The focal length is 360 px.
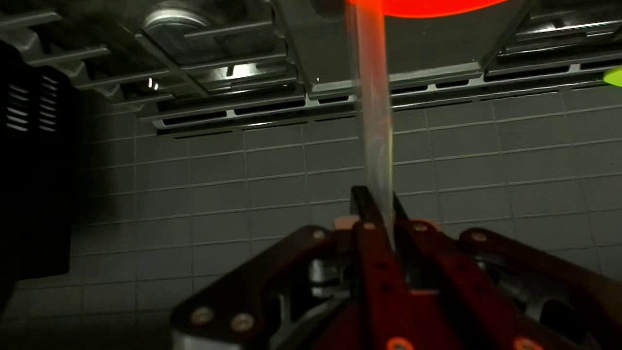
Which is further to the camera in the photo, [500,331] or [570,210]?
[570,210]

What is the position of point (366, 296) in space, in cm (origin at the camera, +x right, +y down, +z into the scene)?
(1.3, 2.9, 8.6)

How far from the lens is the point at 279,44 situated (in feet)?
1.180

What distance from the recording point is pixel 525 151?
0.522 metres

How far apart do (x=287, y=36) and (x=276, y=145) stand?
25.3 cm

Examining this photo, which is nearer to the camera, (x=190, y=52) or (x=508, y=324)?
(x=508, y=324)

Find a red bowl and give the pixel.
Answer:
[440, 6]

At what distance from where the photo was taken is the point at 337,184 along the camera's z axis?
1.819 feet

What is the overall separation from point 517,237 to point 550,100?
8.19 inches

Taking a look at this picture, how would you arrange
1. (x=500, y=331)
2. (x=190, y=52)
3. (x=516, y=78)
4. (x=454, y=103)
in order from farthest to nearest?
(x=454, y=103) > (x=516, y=78) > (x=190, y=52) > (x=500, y=331)

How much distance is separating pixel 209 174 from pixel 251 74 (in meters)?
0.226

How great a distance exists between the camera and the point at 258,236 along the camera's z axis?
0.559m

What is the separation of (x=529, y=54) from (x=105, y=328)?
0.734 metres

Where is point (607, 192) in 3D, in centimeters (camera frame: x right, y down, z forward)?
(41.5, 2.4, 49.9)

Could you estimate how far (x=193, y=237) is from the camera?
0.574 meters

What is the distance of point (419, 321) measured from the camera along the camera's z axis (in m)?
0.075

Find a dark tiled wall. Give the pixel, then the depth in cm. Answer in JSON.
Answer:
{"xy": [218, 194], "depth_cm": 58.0}

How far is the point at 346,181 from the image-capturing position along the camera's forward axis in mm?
553

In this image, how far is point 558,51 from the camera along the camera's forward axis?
0.439m
